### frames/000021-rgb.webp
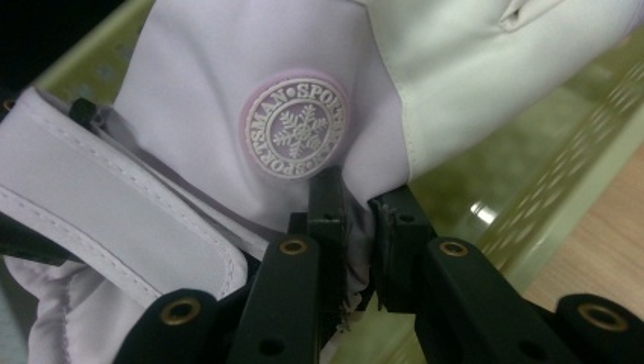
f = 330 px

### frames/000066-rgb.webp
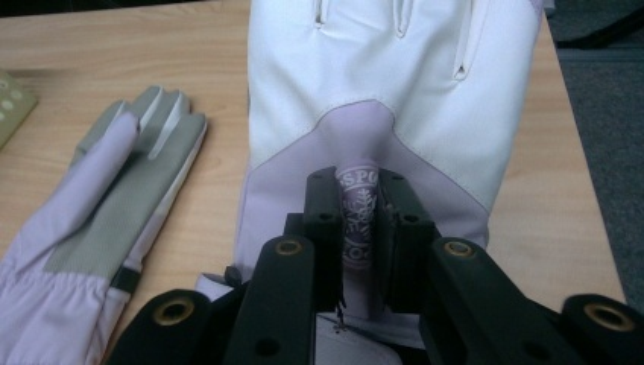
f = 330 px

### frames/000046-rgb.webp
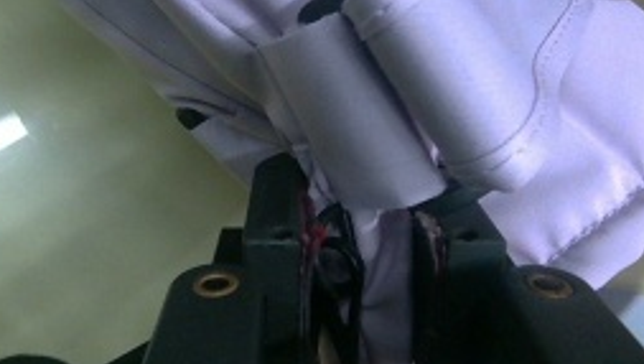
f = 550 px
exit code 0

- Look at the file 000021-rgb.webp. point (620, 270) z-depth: 15.3 centimetres
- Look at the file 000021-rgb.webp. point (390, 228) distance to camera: 8.0 centimetres
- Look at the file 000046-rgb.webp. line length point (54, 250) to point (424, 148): 12.1 centimetres
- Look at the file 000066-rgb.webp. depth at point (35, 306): 20.8 centimetres
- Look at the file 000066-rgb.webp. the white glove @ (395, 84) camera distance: 10.9 centimetres
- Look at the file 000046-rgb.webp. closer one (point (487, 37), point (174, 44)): Point (487, 37)
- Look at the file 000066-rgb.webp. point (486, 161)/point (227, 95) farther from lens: Point (227, 95)
